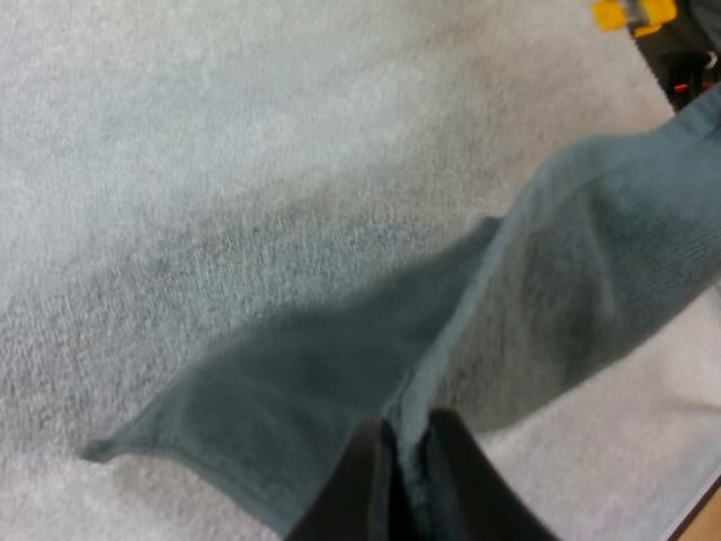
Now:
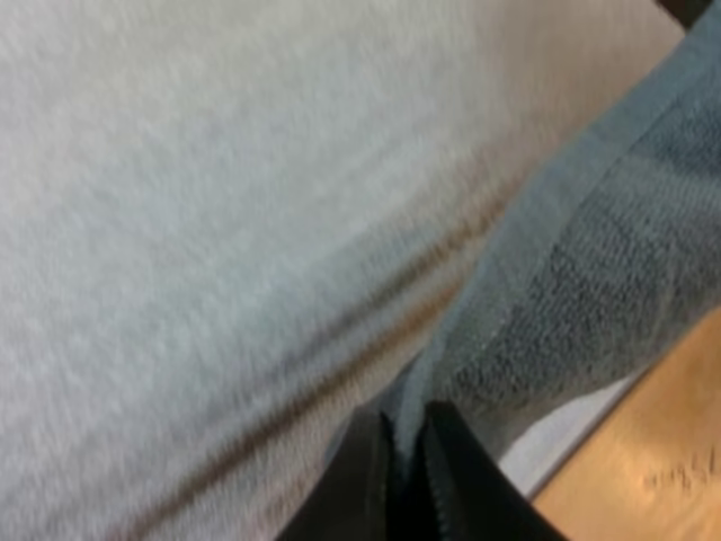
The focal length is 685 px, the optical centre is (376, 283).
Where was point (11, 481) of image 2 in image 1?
out of view
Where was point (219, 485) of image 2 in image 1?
out of view
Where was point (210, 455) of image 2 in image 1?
out of view
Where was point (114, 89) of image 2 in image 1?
[190, 123]
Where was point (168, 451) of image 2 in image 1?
out of view
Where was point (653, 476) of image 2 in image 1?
out of view
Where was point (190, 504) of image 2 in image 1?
out of view
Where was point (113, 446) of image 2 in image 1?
out of view
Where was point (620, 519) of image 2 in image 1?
out of view
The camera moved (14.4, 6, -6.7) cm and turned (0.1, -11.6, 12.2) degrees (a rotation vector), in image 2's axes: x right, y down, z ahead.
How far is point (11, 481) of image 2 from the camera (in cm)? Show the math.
Match in image 1: out of view, so can't triangulate
Depth by eye ≈ 39.3 cm
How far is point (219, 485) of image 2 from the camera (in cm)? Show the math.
Match in image 1: out of view, so can't triangulate
Depth by eye ≈ 41.6 cm
